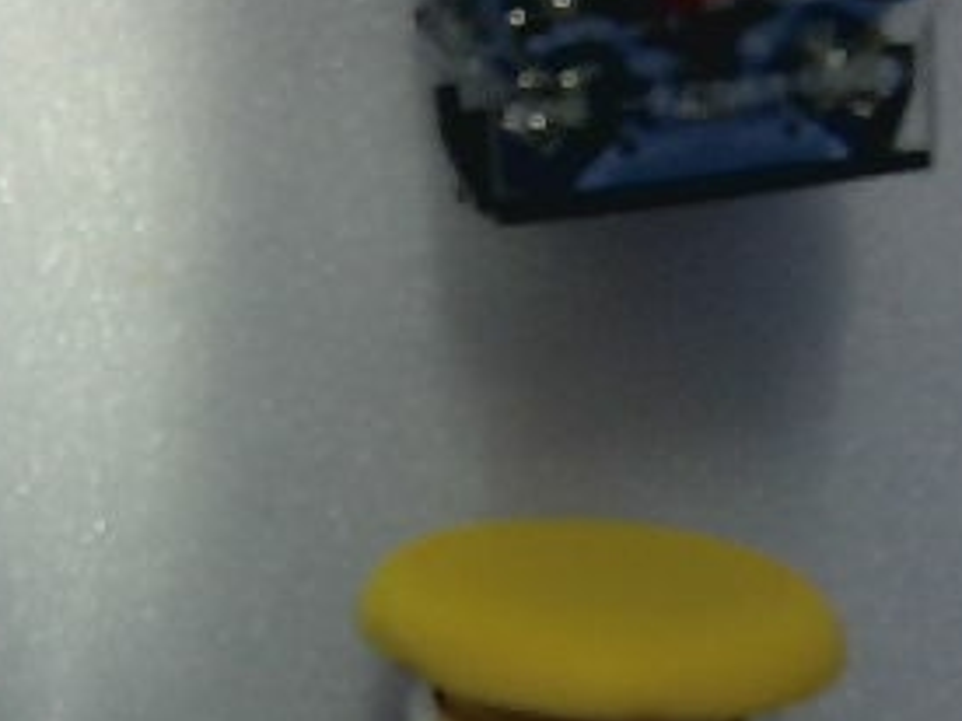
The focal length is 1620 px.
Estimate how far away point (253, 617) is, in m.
0.15
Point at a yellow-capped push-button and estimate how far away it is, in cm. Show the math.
Location: (596, 624)
Opposite edges: (361, 612), (840, 631)
Span in the image = √((840 - 361)² + (631 - 612)²) = 479 px
Physical span ≈ 4.1 cm
Distance = focal length · physical span / span in the image = 1620 · 4.1 / 479 = 13.9 cm
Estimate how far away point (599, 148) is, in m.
0.12
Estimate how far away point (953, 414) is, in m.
0.15
